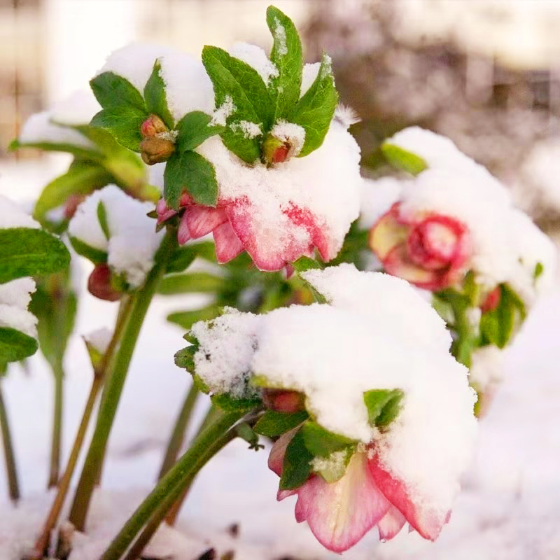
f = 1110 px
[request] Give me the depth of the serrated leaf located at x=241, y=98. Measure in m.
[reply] 0.413 m.
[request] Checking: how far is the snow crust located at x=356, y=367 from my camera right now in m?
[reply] 0.360 m.
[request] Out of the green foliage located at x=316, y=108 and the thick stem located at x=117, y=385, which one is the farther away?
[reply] The thick stem.
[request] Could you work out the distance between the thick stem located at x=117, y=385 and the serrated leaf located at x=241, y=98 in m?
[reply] 0.152 m.
